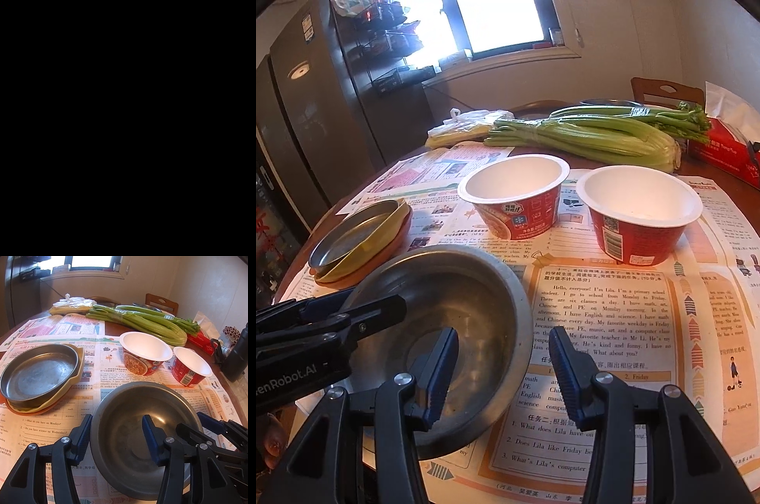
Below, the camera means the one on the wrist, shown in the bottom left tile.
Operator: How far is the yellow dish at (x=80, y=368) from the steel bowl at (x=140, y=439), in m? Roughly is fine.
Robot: 0.12m.
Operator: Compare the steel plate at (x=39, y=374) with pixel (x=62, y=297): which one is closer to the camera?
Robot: The steel plate at (x=39, y=374).
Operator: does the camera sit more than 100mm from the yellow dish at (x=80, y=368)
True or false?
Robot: True.
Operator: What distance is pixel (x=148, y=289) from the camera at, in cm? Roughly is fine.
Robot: 108cm.
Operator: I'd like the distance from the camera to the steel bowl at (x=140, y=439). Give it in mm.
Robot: 144mm.
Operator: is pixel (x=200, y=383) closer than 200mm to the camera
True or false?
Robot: False.
